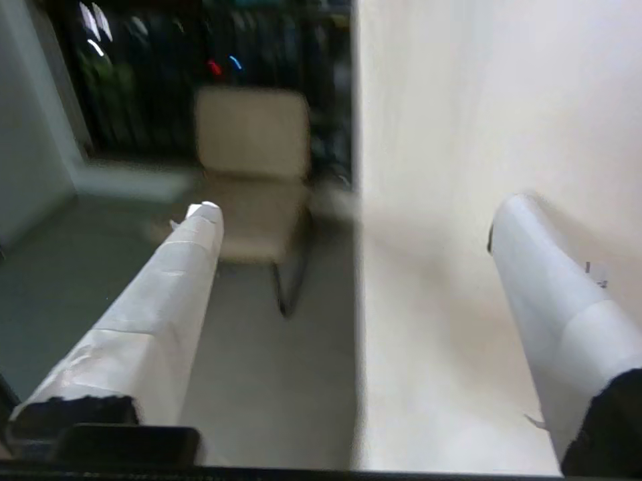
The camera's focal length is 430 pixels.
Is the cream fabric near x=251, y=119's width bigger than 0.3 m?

yes

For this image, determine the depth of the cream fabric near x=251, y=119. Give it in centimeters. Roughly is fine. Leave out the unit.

200

